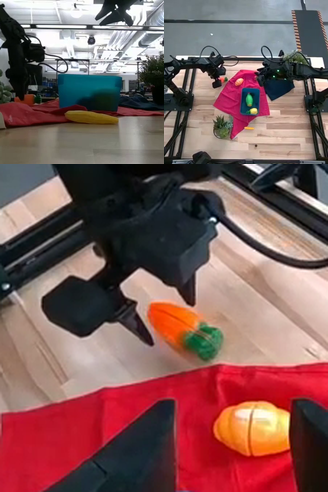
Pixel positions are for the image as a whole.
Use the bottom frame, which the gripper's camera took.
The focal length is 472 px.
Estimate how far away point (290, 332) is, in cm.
45.6
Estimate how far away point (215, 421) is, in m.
0.410
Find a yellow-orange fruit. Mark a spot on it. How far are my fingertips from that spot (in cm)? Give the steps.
Where the fingertips would meet: at (241, 418), depth ≈ 10.9 cm
Yellow-orange fruit: at (251, 425), depth ≈ 37.6 cm
Ahead = object depth − fingertip depth = 37.6 − 10.9 = 26.7 cm
Right of the fingertips ≈ 3.4 cm
Down from the fingertips ≈ 5.1 cm
Total distance = √(ahead² + right² + down²) = √(26.7² + 3.4² + 5.1²) = 27.4 cm
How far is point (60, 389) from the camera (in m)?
0.477
